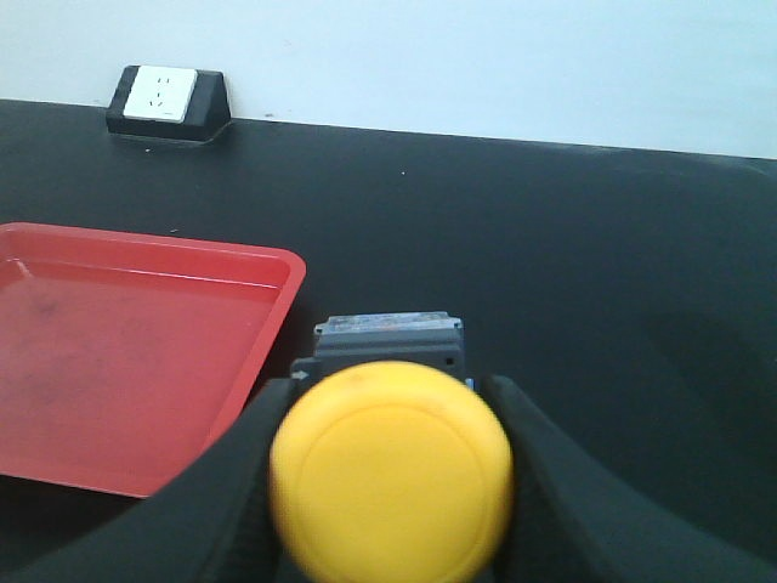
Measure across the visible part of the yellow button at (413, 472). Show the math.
Real size ≈ 3.6 cm
Opposite edges: (271, 472), (511, 472)
Size in pixels = 511 − 271 = 240 px
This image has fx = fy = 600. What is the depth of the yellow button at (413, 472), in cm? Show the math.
Depth = focal length × real size ÷ size in pixels = 600 × 3.6 ÷ 240 = 9.0 cm
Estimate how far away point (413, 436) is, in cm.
9.0
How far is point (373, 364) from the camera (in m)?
0.101
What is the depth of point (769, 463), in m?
0.415
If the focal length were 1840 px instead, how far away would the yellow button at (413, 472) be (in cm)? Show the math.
Depth = focal length × real size ÷ size in pixels = 1840 × 3.6 ÷ 240 = 27.6 cm
